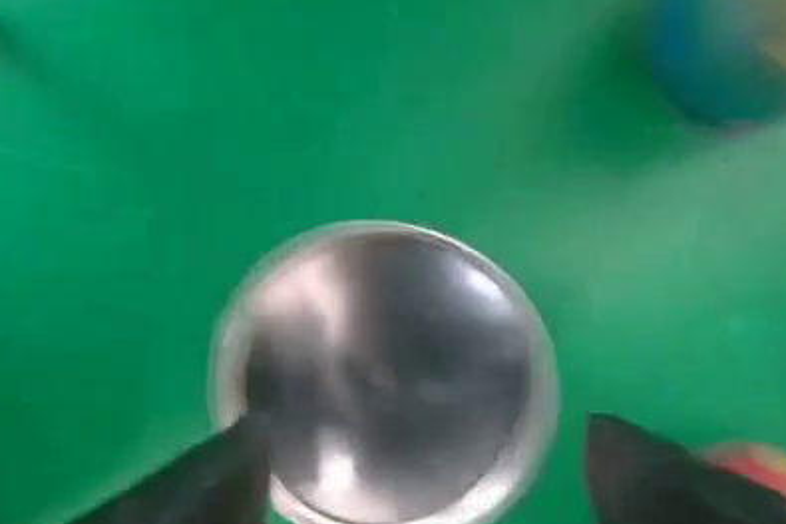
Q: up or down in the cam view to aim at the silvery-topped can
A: Nudge it up.
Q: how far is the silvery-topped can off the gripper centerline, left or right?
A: 89 mm right to line up with the silvery-topped can.
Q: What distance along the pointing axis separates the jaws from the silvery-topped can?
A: Roughly 77 mm.
